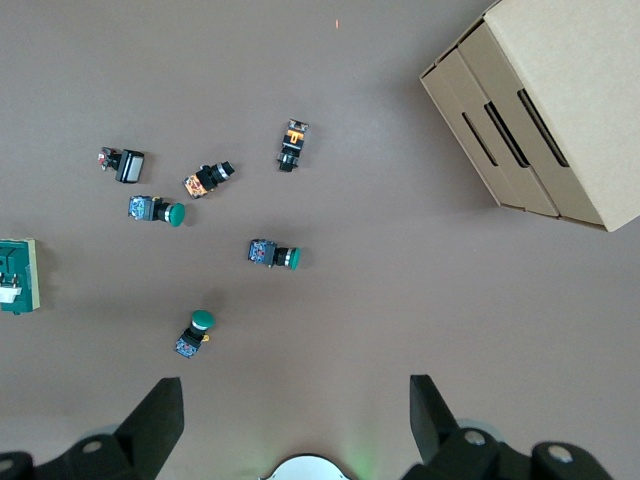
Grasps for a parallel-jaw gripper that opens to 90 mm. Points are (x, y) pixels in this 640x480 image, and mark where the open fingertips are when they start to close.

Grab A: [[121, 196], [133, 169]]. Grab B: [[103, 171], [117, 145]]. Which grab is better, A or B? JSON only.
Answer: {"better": "B", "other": "finger_hits_object"}

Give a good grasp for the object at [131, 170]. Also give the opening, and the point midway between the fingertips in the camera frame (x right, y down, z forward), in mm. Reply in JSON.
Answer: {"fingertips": [[103, 172], [149, 157]], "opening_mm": 80, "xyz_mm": [-309, -121, 606]}

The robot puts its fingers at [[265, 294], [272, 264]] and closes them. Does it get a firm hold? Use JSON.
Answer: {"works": false, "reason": "finger_hits_object"}

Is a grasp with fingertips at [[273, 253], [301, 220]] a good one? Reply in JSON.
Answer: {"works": false, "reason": "finger_hits_object"}

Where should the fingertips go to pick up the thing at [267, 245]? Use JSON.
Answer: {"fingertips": [[271, 268], [279, 235]]}

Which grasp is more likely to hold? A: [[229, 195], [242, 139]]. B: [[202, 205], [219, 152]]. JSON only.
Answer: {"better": "B", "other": "slips"}

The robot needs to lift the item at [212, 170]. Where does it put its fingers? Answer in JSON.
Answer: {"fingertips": [[200, 162], [222, 191]]}

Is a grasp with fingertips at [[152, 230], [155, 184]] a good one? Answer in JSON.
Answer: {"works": true}

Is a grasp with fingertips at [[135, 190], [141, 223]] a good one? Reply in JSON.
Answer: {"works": true}

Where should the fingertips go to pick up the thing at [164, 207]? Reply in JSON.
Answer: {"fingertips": [[158, 225], [162, 192]]}

